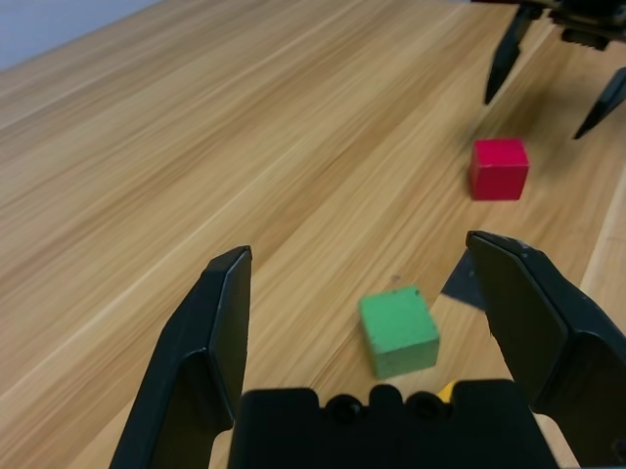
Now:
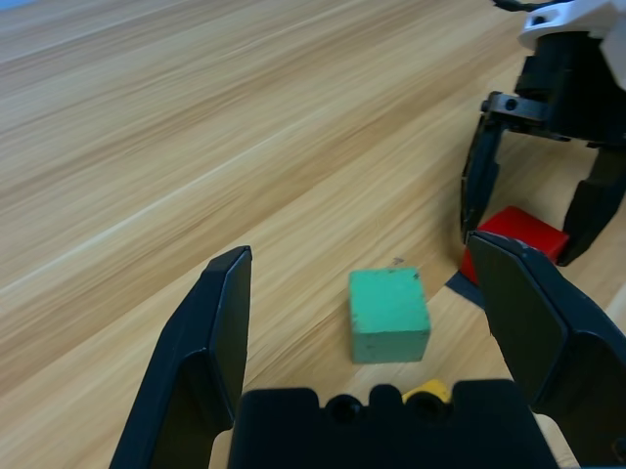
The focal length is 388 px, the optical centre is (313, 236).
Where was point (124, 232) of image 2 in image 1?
[135, 297]
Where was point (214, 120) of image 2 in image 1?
[195, 174]
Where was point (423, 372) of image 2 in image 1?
[439, 376]
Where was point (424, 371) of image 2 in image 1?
[440, 374]
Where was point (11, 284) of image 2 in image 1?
[35, 370]
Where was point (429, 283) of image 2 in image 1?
[426, 294]
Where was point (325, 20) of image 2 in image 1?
[277, 61]
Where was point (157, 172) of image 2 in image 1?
[153, 234]
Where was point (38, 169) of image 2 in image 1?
[33, 251]
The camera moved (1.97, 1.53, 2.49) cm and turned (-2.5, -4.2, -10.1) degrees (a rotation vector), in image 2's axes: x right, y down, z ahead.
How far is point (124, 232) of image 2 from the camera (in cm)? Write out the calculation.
Same point in image 1: (135, 297)
Lens distortion: small
With the camera's turn undone = (135, 297) rotated by (2.5, 4.2, 10.1) degrees = (163, 250)
Parallax in x = 163 - 124 = 39 px
Pixels from centre = 163 - 313 = -150 px
Depth = (focal length * move right - pixels from centre * move ahead) / parallax = (388 * 1.97 - (-150) * 2.49) / 39 = (764.36 - (-373.5)) / 39 = 1137.86 / 39 = 29.2 cm
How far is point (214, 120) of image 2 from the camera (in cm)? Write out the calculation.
Same point in image 1: (195, 174)
Lens distortion: small
With the camera's turn undone = (195, 174) rotated by (2.5, 4.2, 10.1) degrees = (238, 141)
Parallax in x = 238 - 214 = 24 px
Pixels from centre = 238 - 313 = -75 px
Depth = (focal length * move right - pixels from centre * move ahead) / parallax = (388 * 1.97 - (-75) * 2.49) / 24 = (764.36 - (-186.75)) / 24 = 951.11 / 24 = 39.6 cm
